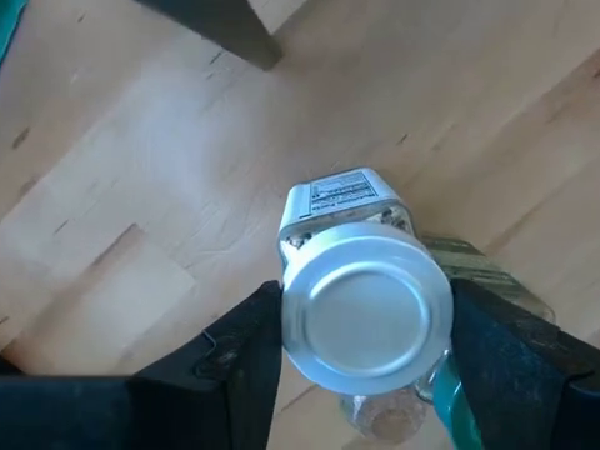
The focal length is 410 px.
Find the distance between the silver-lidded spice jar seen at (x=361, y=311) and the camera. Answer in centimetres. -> 9.8 cm
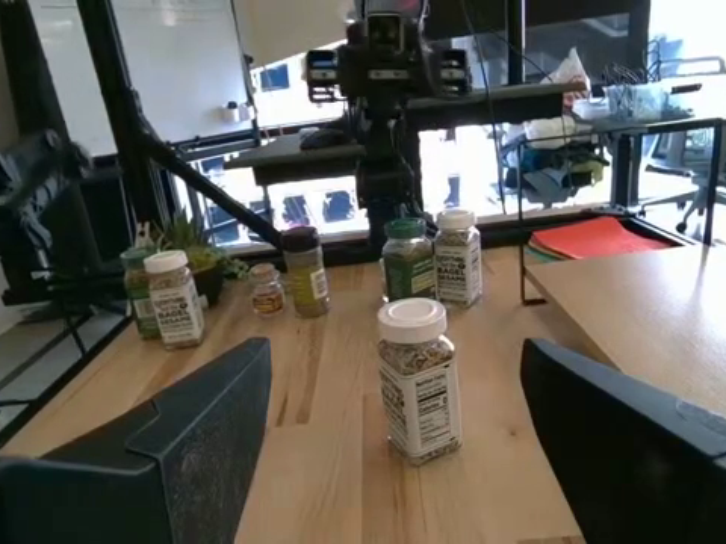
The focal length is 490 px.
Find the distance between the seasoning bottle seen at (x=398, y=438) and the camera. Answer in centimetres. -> 34.7 cm
